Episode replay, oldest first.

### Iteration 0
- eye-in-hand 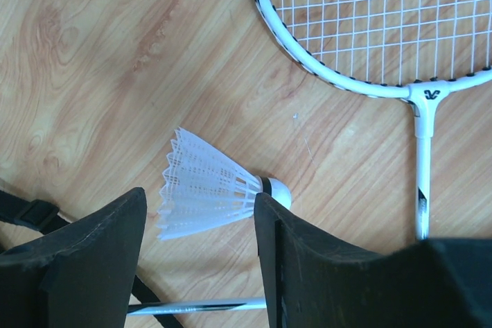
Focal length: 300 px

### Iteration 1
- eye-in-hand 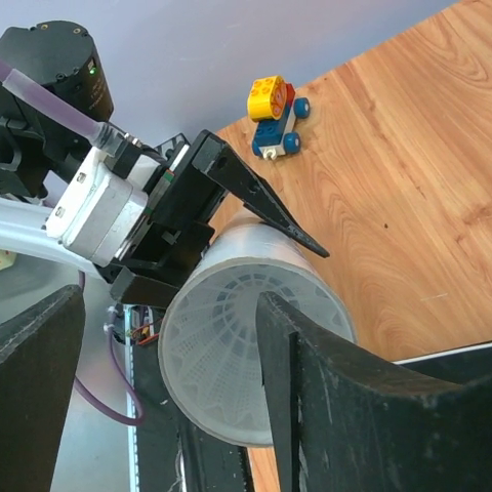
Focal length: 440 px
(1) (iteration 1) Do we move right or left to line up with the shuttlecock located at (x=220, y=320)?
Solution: Aligning the TCP with the shuttlecock located at (x=220, y=320) requires a shift to the right.
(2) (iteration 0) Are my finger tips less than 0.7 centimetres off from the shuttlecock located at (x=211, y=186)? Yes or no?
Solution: No
